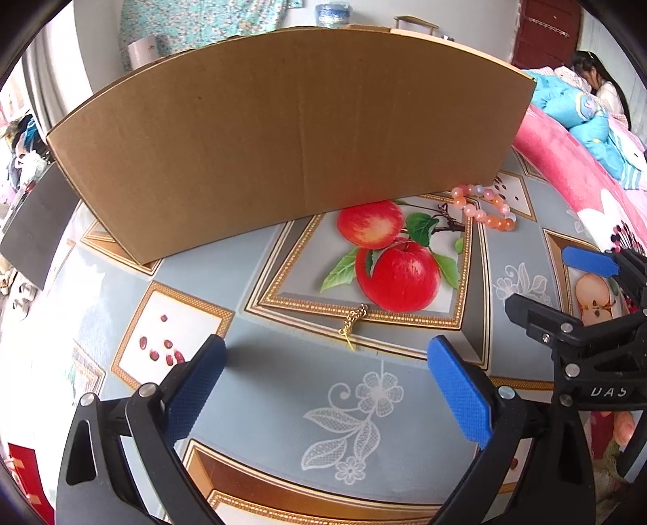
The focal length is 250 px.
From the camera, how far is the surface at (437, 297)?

125 mm

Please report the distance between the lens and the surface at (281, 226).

151 mm

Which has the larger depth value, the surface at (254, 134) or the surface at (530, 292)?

the surface at (530, 292)

